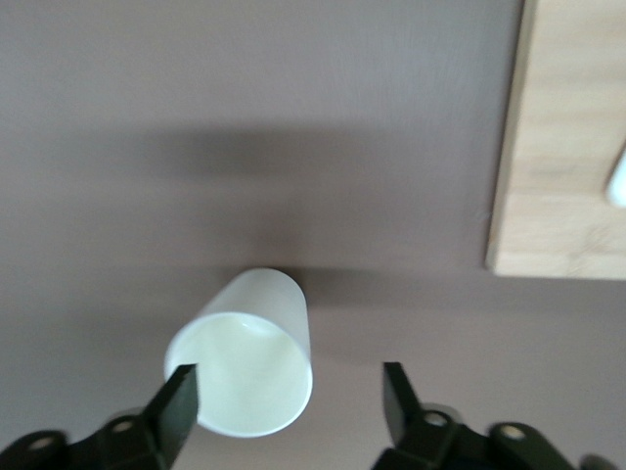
Q: For a student exercise: find the displacement, in the gripper frame, from the fingertips to the wooden cutting board located at x=566, y=148. Use inches. Round it. Spell it out.
A: right: six inches; up: four inches; forward: two inches
